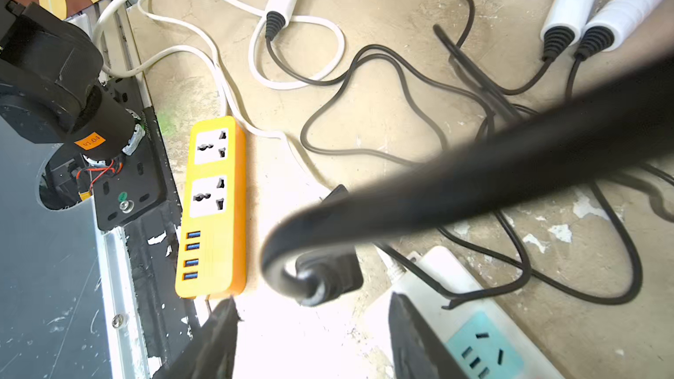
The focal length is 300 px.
the white power strip near [475, 322] alignment move from the gripper axis (millimeters; count right and up as positive): [+107, -96]
jaw tips to the white power strip near [475, 322] forward along the approach axis (millimeters): 64
